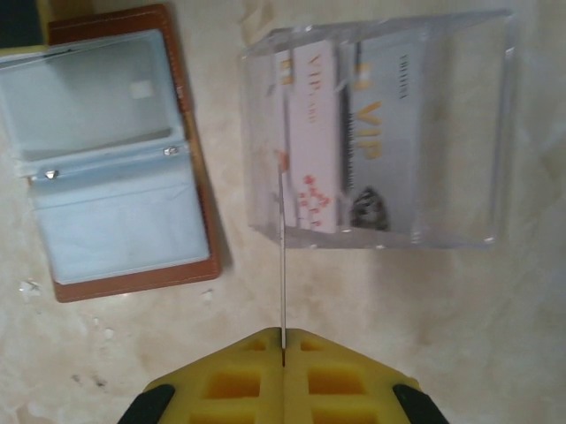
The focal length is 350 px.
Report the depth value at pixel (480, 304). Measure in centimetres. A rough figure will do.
The range from the camera to pixel (480, 304) is 24 cm.

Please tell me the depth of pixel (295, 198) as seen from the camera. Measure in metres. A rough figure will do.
The range from the camera to pixel (295, 198) is 0.19 m.

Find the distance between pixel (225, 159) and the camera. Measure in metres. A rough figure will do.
The estimated depth of pixel (225, 159) from the camera is 0.21 m.

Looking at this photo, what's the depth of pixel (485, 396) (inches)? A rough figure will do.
Looking through the camera, pixel (485, 396) is about 10 in away.

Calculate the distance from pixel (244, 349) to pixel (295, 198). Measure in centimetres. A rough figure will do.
Measured point to point, pixel (244, 349) and pixel (295, 198) are 12 cm apart.

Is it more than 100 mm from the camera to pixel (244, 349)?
no

